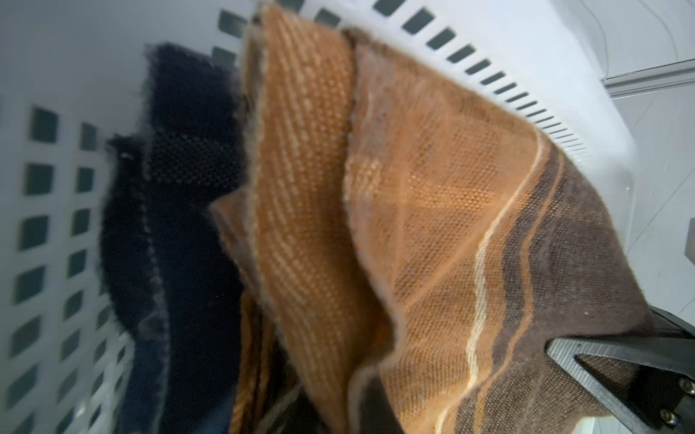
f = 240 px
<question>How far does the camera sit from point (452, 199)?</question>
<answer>0.085 metres</answer>
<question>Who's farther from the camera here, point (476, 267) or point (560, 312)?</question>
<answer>Point (560, 312)</answer>
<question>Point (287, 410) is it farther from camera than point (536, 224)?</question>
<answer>No</answer>
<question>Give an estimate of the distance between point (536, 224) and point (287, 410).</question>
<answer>0.127 metres</answer>
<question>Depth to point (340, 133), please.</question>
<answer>0.059 metres</answer>
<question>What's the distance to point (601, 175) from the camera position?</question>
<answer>0.176 metres</answer>
